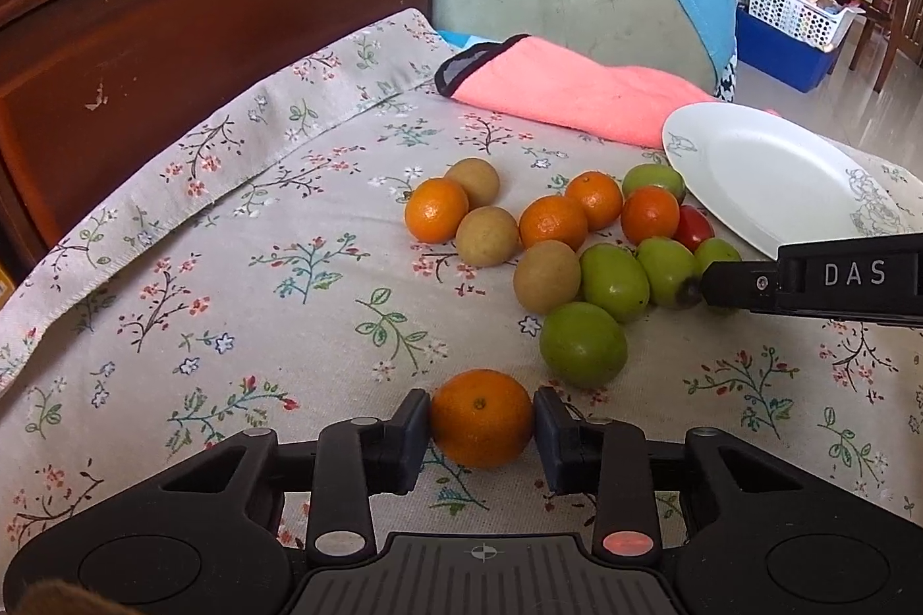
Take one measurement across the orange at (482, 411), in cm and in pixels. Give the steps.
True size ≈ 3.0 cm
Edges: (482, 369), (482, 469)
Apparent size = 469 - 369 = 100 px
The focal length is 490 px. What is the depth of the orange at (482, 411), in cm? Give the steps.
Distance = focal length × true size / apparent size = 490 × 3.0 / 100 = 14.7 cm
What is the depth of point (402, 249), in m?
0.23
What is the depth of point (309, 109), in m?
0.32
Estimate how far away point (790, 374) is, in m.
0.19
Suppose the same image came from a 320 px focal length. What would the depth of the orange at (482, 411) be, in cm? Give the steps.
Distance = focal length × true size / apparent size = 320 × 3.0 / 100 = 9.6 cm
